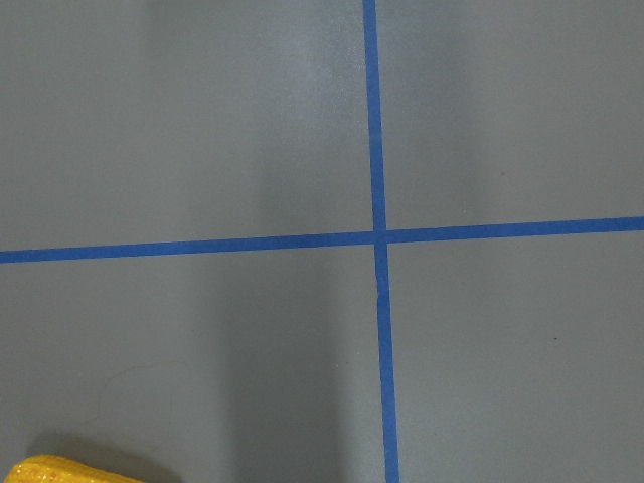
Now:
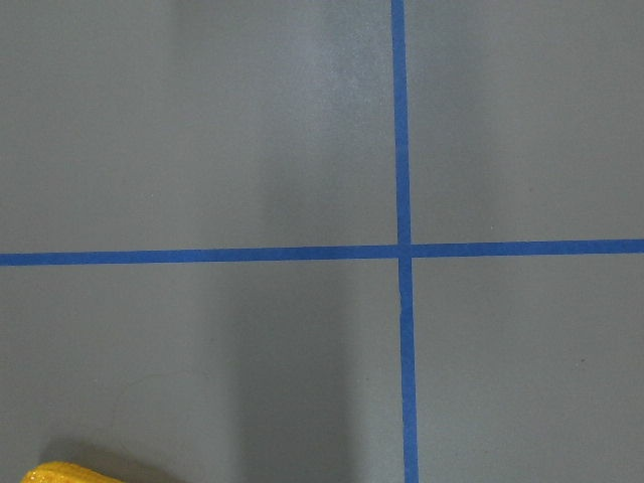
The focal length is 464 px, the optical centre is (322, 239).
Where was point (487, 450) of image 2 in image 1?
[465, 429]
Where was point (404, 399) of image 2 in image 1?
[382, 383]
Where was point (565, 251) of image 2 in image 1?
[536, 232]
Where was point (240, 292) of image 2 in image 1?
[220, 282]
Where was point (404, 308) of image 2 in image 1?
[381, 293]
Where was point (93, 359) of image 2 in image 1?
[75, 353]
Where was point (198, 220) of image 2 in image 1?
[177, 212]
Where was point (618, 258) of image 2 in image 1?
[588, 238]
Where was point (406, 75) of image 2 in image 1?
[378, 64]
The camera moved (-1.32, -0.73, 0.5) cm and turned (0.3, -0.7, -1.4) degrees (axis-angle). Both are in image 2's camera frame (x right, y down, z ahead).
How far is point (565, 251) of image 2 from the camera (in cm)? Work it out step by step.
In image 1: (536, 232)
Lens distortion: small
With the camera's turn undone = (536, 232) rotated by (-0.3, 0.7, 1.4) degrees = (543, 240)
Disparity in x = 543 - 565 = -22 px
Pixels from centre = 543 - 322 = 221 px
Depth = (focal length × move right - pixels from centre × move ahead) / disparity = (464 × (-1.32) - 221 × 0.5) / (-22) = (-612.48 - 110.5) / (-22) = -722.98 / (-22) = 32.9 cm
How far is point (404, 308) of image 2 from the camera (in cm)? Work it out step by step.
In image 1: (381, 293)
Lens distortion: small
With the camera's turn undone = (381, 293) rotated by (-0.3, 0.7, 1.4) degrees = (385, 297)
Disparity in x = 385 - 404 = -19 px
Pixels from centre = 385 - 322 = 63 px
Depth = (focal length × move right - pixels from centre × move ahead) / disparity = (464 × (-1.32) - 63 × 0.5) / (-19) = (-612.48 - 31.5) / (-19) = -643.98 / (-19) = 33.9 cm
